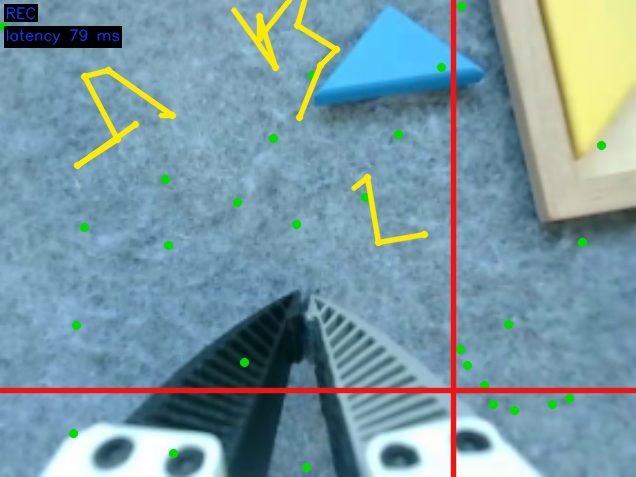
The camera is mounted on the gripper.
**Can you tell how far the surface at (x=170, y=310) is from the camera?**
~14 cm

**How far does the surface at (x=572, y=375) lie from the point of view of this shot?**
~12 cm

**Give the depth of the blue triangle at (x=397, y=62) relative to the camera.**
~13 cm

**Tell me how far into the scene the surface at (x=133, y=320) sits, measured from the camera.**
~14 cm

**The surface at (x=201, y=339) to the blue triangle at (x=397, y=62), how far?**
~10 cm

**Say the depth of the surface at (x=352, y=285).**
~13 cm

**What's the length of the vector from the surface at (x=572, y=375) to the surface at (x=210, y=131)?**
~13 cm

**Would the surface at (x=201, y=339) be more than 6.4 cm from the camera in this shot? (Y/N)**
Y

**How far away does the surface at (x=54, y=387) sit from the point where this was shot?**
~14 cm

